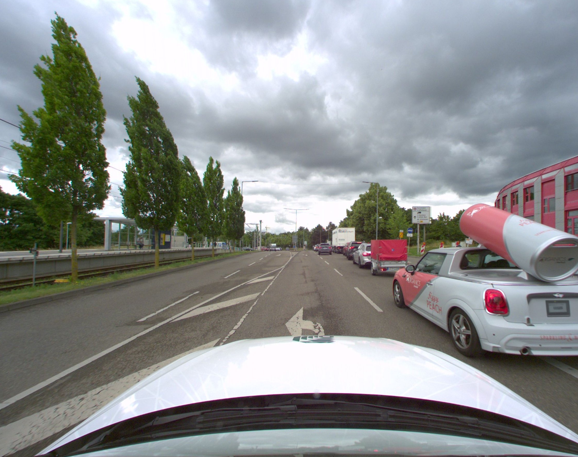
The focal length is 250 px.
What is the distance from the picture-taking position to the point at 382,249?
10346 mm

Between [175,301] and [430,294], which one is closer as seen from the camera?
[430,294]

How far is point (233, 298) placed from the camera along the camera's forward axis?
6.93m

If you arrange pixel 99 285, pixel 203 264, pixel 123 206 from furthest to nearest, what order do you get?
pixel 203 264 → pixel 123 206 → pixel 99 285

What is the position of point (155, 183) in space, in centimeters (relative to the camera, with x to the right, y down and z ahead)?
(-711, -236, 1440)

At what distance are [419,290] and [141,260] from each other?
25.0 m

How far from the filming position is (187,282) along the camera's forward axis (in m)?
10.1

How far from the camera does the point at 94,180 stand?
9.87 m

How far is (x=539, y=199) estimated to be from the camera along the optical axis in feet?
68.7

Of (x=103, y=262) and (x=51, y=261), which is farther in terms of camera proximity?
(x=103, y=262)

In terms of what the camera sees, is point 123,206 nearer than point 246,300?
No

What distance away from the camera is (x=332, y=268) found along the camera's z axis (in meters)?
13.8

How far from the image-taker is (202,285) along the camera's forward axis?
361 inches

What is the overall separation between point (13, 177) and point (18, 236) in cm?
4156

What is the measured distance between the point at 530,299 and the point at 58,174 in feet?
41.2

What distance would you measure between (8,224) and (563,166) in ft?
227

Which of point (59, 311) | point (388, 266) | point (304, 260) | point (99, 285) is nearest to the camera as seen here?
point (59, 311)

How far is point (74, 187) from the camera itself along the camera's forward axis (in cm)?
1064

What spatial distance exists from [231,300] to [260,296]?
2.63ft

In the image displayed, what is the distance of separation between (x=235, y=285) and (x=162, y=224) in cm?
865

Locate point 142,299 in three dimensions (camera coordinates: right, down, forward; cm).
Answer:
(-395, 194, 716)

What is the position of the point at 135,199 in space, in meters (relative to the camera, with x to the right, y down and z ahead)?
(-8.11, -1.49, 14.31)

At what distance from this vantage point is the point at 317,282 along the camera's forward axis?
9309mm
